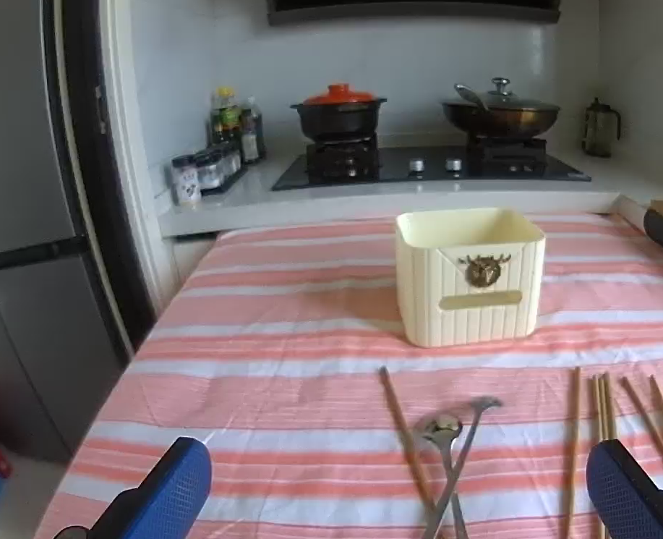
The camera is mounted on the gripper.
Depth estimate for the spot at pixel (x=74, y=470), please. Reply in plain English.

Somewhere near 0.372 meters.

How far back from the lens is the spot at pixel (x=93, y=29)? Reply in plain English.

Roughly 0.714 meters from the viewpoint.

Is it the spot at pixel (x=184, y=414) or the spot at pixel (x=438, y=532) that's closer to the camera? Reply in plain English.

The spot at pixel (x=438, y=532) is in front.

